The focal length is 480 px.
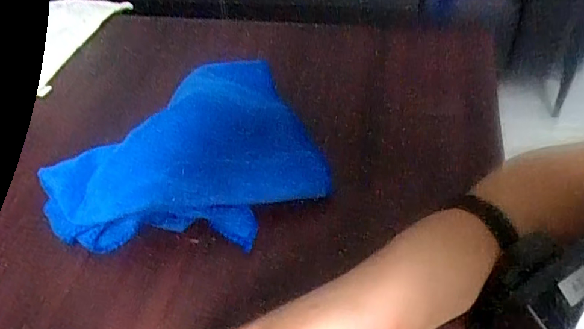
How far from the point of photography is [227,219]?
1.172 feet

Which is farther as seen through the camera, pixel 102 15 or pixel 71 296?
pixel 102 15

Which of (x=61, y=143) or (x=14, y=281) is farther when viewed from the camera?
(x=61, y=143)

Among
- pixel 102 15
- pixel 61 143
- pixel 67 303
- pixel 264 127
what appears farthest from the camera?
pixel 102 15

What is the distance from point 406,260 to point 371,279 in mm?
22

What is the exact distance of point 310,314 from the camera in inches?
7.85

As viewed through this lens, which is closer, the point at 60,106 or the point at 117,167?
the point at 117,167

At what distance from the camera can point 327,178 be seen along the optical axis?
367 millimetres

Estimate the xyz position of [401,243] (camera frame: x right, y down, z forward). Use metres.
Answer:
(0.054, 0.039, 0.239)

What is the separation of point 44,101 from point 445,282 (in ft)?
1.48

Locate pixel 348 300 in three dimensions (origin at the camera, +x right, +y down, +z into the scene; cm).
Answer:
(2.5, 5.9, 20.7)

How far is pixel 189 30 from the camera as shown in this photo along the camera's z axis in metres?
0.60

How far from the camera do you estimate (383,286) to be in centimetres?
21.5

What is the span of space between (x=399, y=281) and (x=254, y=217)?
16.0 cm

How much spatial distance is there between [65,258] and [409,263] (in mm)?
266

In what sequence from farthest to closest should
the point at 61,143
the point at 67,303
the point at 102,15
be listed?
1. the point at 102,15
2. the point at 61,143
3. the point at 67,303

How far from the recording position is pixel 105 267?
1.184 ft

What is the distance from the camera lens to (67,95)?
0.52 metres

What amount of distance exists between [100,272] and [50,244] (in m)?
0.05

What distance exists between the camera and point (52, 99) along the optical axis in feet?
1.67

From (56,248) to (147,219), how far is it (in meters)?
0.07

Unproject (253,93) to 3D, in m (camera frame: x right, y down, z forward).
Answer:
(-0.034, -0.063, 0.423)

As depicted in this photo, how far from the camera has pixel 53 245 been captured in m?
0.37
